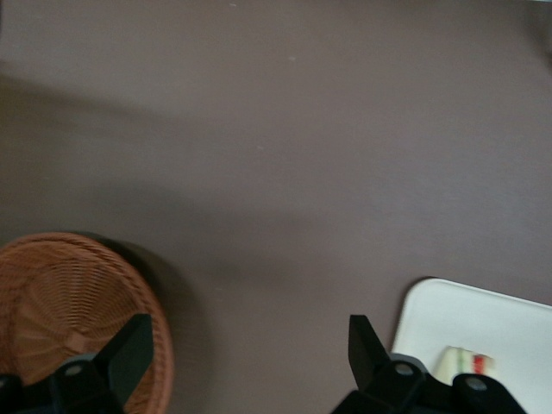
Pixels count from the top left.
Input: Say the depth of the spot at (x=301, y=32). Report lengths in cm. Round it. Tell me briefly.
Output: The camera is separated from the spot at (x=301, y=32) by 40 cm.
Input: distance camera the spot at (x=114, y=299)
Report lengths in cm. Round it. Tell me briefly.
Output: Relative to the camera, the spot at (x=114, y=299) sits at a depth of 42 cm.
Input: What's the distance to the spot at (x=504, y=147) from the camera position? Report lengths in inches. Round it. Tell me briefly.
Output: The spot at (x=504, y=147) has a depth from the camera of 14 in.
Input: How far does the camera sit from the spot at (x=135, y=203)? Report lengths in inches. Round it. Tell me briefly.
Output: From the viewpoint of this photo, the spot at (x=135, y=203) is 17 in away.
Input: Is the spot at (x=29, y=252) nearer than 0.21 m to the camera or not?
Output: no
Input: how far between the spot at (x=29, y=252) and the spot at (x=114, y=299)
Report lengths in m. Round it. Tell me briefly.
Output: The distance of the spot at (x=29, y=252) from the spot at (x=114, y=299) is about 0.12 m.
